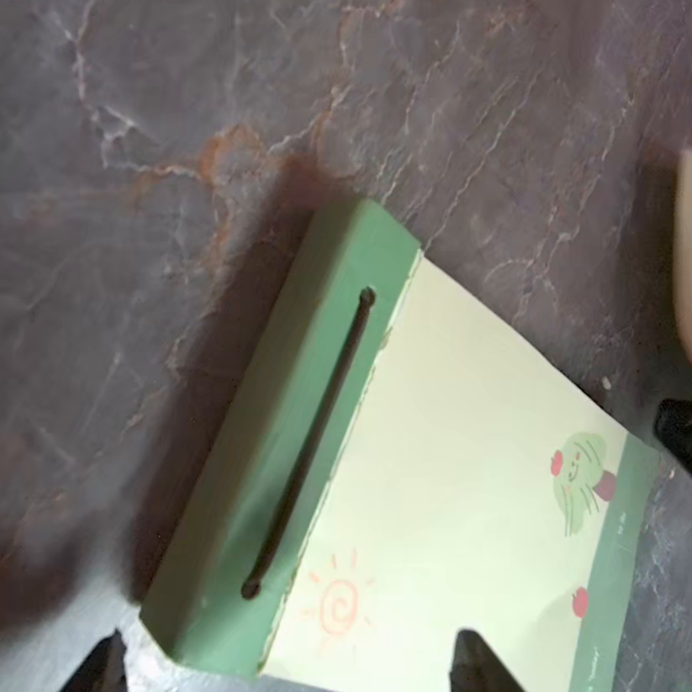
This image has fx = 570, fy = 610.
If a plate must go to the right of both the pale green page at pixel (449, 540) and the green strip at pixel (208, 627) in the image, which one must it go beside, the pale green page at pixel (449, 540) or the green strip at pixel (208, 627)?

The pale green page.

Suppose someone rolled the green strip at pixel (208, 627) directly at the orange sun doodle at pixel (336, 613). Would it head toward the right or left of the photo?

Right.

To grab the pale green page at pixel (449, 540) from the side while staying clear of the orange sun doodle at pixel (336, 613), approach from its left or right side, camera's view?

Right.

